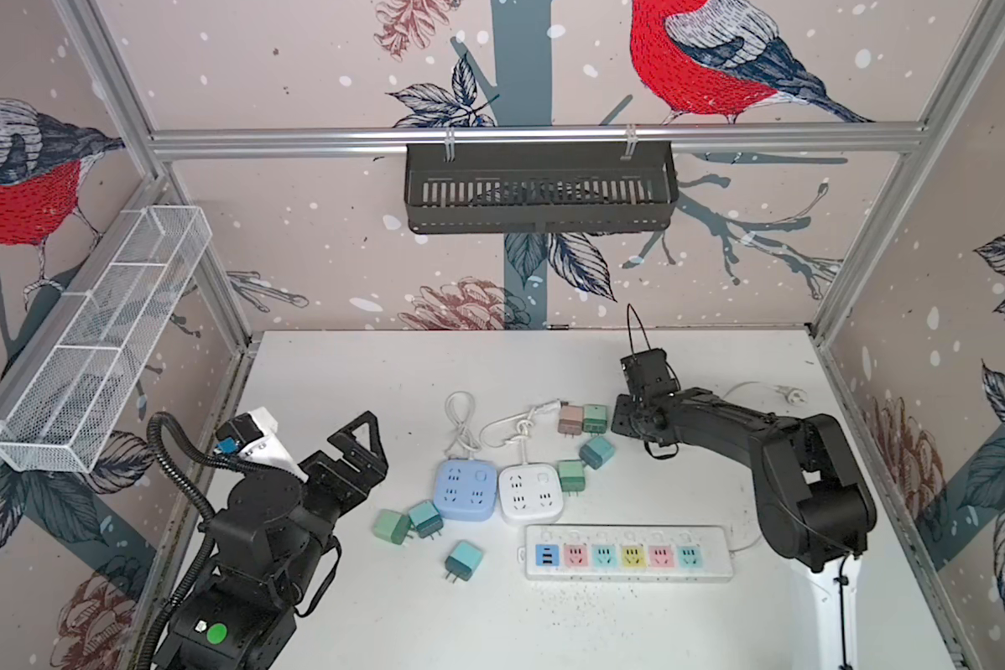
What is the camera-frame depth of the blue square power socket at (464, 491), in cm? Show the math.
Physical span ~ 10.7 cm
Opposite edges: (464, 458), (464, 524)
Span in pixels = 524 - 458 = 66 px
Focal length ~ 610 px
Depth = focal length * physical span / span in pixels = 610 * 10.7 / 66 = 98.9 cm
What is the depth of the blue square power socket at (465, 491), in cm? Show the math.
Physical span ~ 10.3 cm
Opposite edges: (433, 491), (497, 491)
Span in pixels = 497 - 433 = 64 px
Depth = focal length * physical span / span in pixels = 610 * 10.3 / 64 = 98.2 cm
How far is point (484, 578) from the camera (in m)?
0.911
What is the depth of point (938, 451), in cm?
94.4
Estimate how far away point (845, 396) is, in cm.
118.9
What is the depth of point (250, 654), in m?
0.478
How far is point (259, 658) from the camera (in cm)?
48.3
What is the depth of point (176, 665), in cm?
46.9
